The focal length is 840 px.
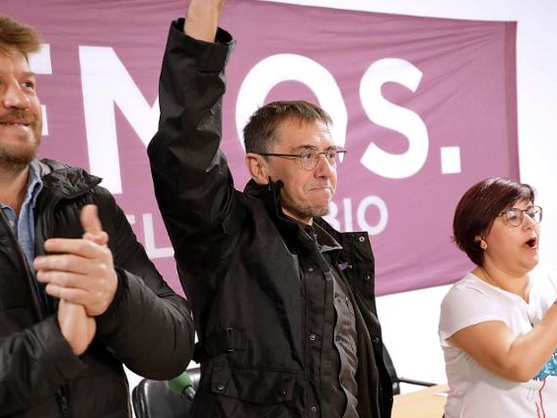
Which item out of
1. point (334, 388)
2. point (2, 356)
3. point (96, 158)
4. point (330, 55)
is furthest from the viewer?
point (330, 55)

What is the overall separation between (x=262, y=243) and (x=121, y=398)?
1.50ft

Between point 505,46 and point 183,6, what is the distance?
206cm

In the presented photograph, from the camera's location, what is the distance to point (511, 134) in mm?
4744

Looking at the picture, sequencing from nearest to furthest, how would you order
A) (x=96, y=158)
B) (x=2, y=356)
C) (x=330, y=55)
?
(x=2, y=356) < (x=96, y=158) < (x=330, y=55)

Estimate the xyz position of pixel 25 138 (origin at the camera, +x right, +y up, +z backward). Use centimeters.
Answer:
(-40, 11, -135)

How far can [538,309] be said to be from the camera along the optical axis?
2.06 metres

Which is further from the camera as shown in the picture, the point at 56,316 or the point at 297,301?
the point at 297,301

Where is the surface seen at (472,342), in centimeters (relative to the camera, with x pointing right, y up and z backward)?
(46, -32, -196)

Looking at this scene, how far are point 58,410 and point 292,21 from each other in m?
2.91

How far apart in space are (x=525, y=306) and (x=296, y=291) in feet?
2.31

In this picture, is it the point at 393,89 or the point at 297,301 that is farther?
the point at 393,89

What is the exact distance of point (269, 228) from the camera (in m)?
1.70

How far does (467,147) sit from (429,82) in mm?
430

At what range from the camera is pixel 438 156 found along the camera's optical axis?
439cm

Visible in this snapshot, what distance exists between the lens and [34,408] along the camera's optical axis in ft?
4.08

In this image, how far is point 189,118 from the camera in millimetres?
1471

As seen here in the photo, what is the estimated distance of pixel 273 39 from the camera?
12.6 ft

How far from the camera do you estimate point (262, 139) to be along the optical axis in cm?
181

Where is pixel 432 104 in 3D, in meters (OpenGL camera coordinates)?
(0.81, 0.55, -4.39)

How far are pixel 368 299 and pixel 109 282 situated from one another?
0.78m

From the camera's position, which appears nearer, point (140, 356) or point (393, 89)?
point (140, 356)

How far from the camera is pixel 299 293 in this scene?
1651mm
